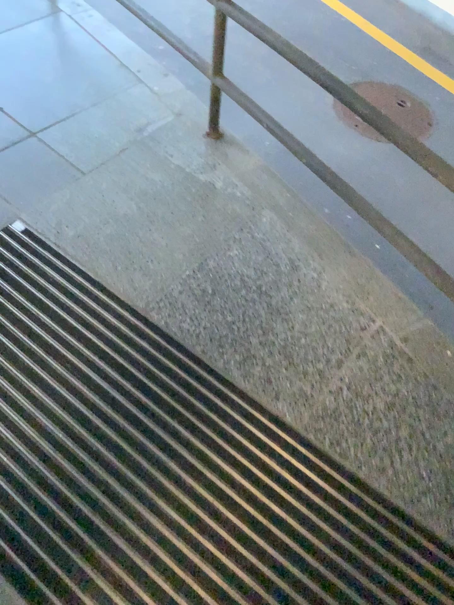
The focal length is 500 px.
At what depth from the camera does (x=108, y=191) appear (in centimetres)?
171

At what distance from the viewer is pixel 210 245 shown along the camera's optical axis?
1.60 meters

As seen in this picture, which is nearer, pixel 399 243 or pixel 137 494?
pixel 137 494

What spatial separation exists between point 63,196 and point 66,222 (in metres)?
0.12

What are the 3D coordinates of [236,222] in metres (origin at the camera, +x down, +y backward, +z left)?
(-0.25, -1.67, -0.03)

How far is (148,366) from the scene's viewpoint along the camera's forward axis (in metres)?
1.33

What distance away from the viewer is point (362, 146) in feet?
11.6

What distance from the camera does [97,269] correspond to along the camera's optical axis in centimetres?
150

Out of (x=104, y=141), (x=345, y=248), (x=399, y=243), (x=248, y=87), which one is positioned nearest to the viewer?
(x=399, y=243)

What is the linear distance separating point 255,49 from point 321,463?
3.62 metres

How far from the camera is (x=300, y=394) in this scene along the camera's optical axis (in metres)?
1.31

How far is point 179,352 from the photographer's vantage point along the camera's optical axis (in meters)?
1.36

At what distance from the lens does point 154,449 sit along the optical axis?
1.20 meters

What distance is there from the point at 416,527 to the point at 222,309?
0.73 m

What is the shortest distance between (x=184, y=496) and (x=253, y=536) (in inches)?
6.8

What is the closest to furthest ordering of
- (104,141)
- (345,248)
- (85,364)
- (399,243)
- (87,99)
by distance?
1. (85,364)
2. (399,243)
3. (345,248)
4. (104,141)
5. (87,99)

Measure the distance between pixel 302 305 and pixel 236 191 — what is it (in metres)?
0.52

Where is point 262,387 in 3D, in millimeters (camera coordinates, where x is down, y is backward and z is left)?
(238, -1316, -95)

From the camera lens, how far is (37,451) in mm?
1173

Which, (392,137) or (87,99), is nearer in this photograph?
(392,137)

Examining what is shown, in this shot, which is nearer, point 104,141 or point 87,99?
point 104,141

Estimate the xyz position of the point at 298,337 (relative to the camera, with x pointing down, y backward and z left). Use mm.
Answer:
(117, -1414, -202)

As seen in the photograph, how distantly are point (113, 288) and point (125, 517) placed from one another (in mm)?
630
